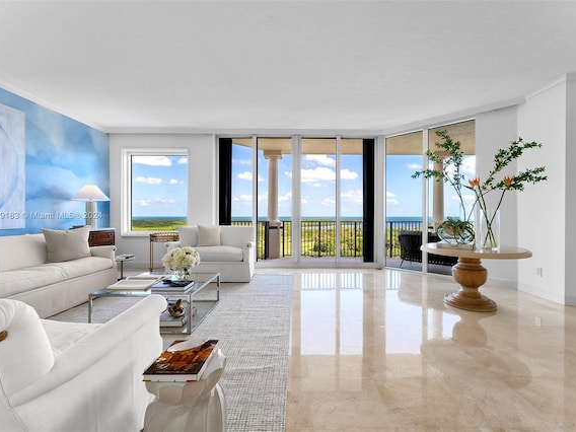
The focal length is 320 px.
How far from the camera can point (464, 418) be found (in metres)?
1.60

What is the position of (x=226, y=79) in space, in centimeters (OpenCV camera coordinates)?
(-72, -161, 376)

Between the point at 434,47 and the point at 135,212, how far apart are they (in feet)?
19.2

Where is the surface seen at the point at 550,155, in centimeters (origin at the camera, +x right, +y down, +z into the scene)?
(326, -75, 384)

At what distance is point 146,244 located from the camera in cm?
616

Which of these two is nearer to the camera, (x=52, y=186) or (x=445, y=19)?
(x=445, y=19)

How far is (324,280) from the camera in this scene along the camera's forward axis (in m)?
4.92

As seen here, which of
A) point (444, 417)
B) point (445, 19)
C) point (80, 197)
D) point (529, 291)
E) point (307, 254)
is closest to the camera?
point (444, 417)

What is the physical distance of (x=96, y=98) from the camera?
448cm

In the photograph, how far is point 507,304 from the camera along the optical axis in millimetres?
3623

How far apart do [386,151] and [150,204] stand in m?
4.85

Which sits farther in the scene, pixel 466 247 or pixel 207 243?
pixel 207 243

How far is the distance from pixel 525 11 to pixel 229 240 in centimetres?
456

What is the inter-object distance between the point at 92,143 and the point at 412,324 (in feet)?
19.2

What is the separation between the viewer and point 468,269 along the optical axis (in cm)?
353

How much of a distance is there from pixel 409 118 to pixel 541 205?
233cm

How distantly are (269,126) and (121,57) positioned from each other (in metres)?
2.94

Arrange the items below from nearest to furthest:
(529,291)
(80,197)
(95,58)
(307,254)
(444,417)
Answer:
(444,417) < (95,58) < (529,291) < (80,197) < (307,254)

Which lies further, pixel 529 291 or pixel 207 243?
pixel 207 243

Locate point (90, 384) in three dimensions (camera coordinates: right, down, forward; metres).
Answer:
(-0.74, 0.63, 1.20)

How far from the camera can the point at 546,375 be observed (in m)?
2.01

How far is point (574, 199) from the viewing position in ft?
11.8

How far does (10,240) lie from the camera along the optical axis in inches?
138
